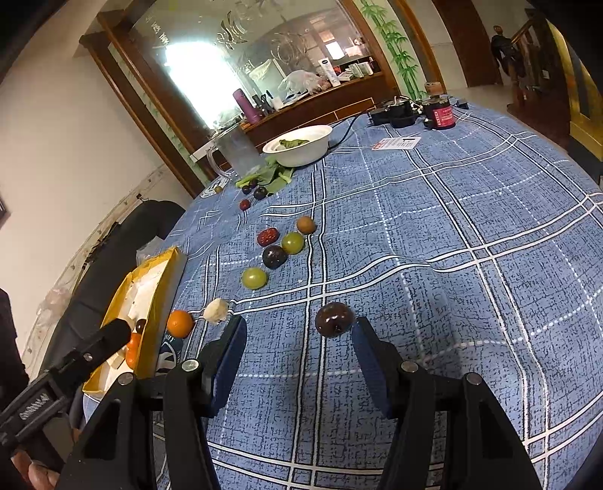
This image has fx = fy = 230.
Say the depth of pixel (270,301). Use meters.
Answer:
0.232
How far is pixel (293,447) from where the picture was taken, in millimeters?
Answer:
117
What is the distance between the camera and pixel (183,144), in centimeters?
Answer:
124.8
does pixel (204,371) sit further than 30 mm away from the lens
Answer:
yes
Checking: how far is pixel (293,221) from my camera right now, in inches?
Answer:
12.4
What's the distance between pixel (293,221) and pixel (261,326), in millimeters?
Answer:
158
